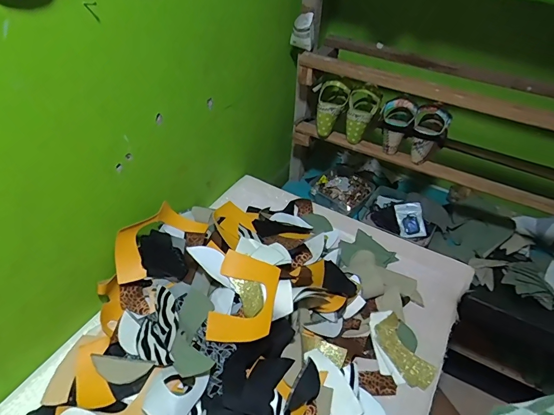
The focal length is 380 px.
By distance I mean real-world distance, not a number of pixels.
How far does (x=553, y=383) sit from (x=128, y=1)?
4.857 ft

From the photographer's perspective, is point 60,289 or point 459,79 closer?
point 60,289

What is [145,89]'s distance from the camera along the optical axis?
2.068 ft

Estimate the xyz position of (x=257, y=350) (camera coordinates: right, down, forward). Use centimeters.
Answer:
(-3.4, 24.7, 66.2)

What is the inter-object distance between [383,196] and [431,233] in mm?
193

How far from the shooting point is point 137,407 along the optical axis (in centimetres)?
61.1

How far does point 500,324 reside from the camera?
0.939 metres

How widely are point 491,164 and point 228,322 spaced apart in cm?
77.7

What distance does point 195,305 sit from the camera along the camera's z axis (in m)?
0.681

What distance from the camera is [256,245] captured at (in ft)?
2.490

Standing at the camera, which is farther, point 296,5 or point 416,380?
point 296,5

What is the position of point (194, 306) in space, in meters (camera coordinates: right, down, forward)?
(-0.146, 0.175, 0.680)

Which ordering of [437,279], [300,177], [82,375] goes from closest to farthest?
[82,375]
[437,279]
[300,177]

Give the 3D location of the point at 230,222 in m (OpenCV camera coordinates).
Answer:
(-0.096, 0.031, 0.787)

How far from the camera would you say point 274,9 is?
831 millimetres

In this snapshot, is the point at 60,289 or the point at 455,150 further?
the point at 455,150

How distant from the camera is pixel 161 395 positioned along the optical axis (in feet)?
1.941

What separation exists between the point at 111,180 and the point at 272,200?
42.8 cm

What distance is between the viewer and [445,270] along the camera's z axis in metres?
0.852

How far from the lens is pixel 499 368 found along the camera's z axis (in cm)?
123.4

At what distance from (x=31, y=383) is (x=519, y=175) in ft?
3.726

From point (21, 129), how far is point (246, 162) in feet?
1.992

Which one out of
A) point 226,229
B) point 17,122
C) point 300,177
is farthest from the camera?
point 300,177
